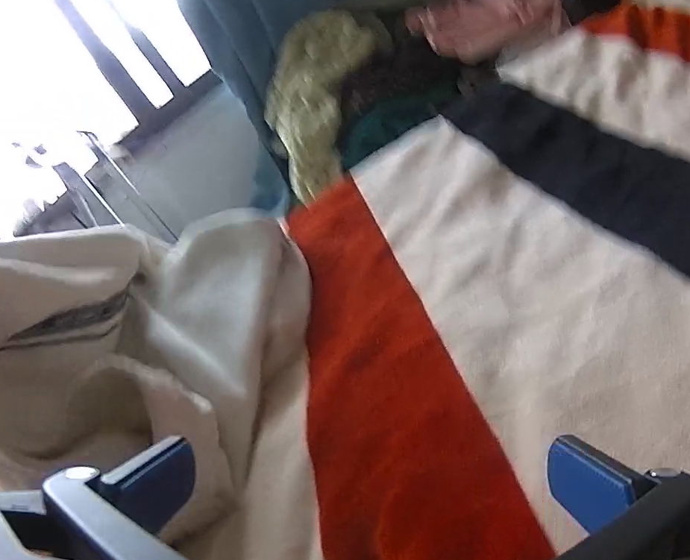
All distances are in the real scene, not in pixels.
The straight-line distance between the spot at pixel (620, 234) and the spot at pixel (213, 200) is 59.3 in.
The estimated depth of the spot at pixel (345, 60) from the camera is 48.4 in.
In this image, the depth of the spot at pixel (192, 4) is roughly 52.9 in.
